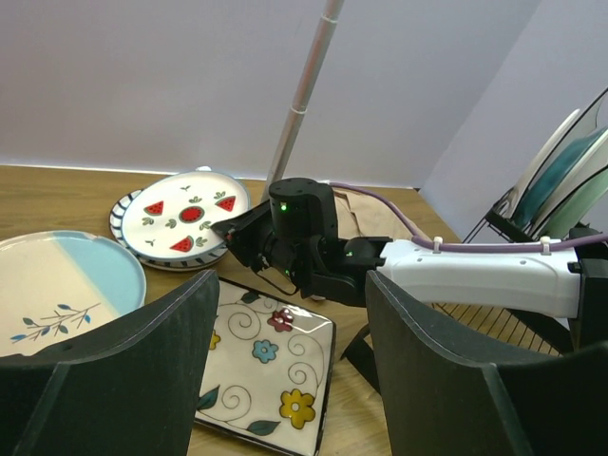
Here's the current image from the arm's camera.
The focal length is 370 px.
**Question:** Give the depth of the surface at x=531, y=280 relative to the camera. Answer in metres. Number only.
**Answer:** 0.331

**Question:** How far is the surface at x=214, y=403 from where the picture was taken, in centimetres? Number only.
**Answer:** 43.4

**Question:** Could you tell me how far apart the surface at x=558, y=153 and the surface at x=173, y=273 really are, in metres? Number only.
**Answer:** 0.565

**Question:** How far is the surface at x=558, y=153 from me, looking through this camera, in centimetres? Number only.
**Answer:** 48.3

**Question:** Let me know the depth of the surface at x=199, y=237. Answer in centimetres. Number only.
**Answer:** 57.8

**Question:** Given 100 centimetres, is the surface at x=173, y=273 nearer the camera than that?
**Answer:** yes

